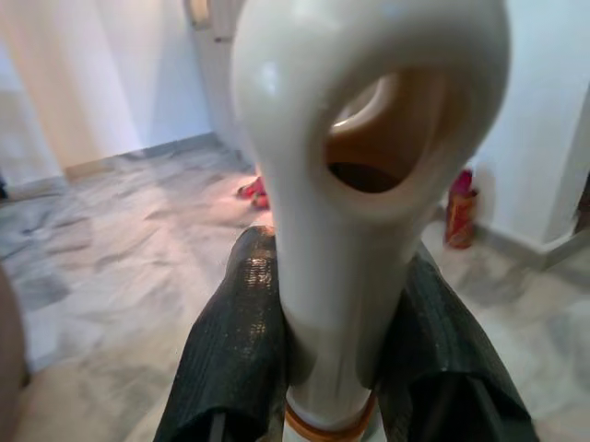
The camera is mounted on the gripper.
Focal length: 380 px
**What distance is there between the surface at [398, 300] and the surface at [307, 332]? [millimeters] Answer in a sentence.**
The vector from the surface at [398, 300] to the surface at [307, 332] has a length of 18 mm.

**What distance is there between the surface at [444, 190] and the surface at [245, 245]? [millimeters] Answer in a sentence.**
The vector from the surface at [444, 190] to the surface at [245, 245] has a length of 39 mm.

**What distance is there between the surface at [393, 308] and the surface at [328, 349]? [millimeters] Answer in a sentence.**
The vector from the surface at [393, 308] to the surface at [328, 349] has a length of 13 mm.

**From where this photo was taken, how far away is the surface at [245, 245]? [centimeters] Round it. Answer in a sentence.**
The z-distance from the camera to the surface at [245, 245] is 8 cm.

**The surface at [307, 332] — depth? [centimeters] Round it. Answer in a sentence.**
The range from the camera to the surface at [307, 332] is 6 cm.

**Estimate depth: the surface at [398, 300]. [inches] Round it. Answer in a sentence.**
From where the picture was taken, the surface at [398, 300] is about 3 in away.

